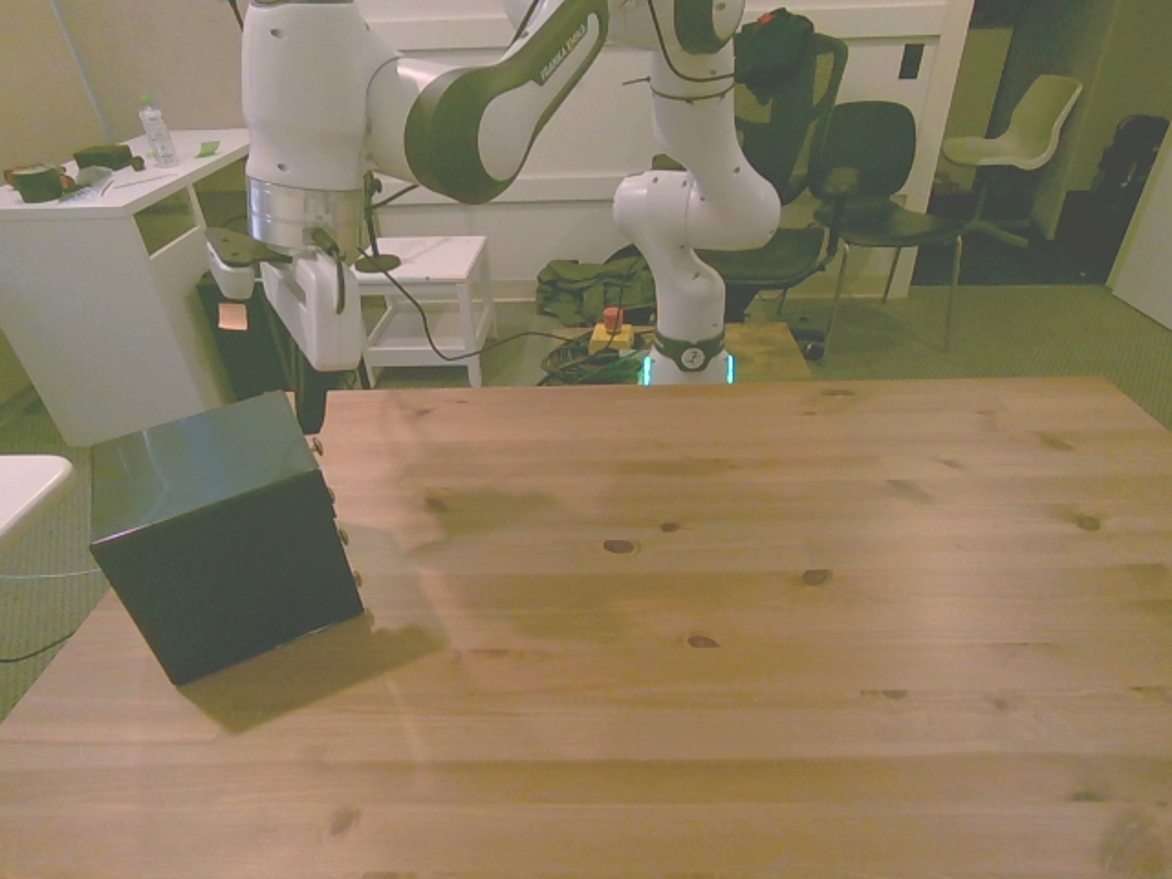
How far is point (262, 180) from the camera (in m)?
0.540
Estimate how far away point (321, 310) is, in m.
0.521
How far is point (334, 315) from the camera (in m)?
0.526
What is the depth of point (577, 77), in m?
0.622
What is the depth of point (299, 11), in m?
0.484
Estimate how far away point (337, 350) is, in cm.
53.7
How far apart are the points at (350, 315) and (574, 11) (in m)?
0.320
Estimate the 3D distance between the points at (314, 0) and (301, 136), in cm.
8.8
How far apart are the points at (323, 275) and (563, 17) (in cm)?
29.5
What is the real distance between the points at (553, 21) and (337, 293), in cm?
29.2
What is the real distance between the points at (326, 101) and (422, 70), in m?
0.083
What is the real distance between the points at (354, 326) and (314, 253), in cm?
7.2
